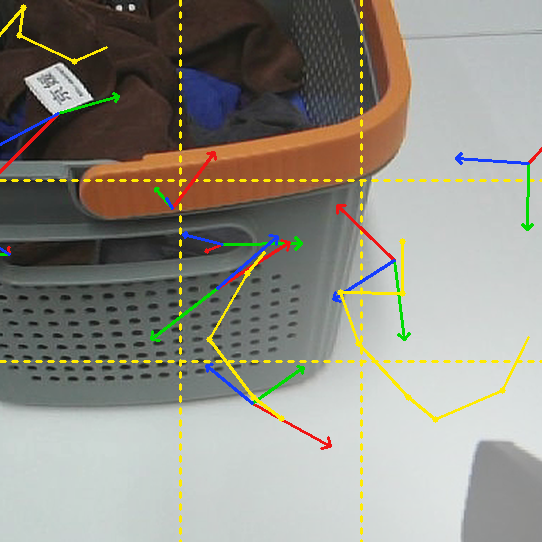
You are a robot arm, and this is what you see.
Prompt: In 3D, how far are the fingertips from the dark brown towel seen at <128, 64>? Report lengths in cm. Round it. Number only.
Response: 37

